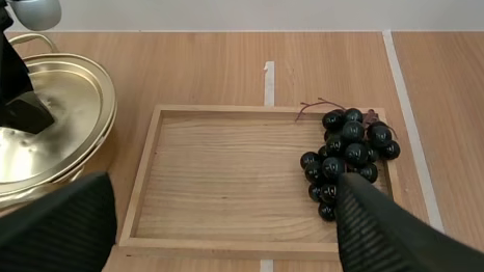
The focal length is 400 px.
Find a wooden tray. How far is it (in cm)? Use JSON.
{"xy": [220, 190], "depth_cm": 41.1}
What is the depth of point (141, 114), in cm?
48.4
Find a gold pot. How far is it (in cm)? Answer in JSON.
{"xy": [5, 167], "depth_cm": 36.1}
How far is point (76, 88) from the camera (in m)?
0.42
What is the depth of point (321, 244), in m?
0.36
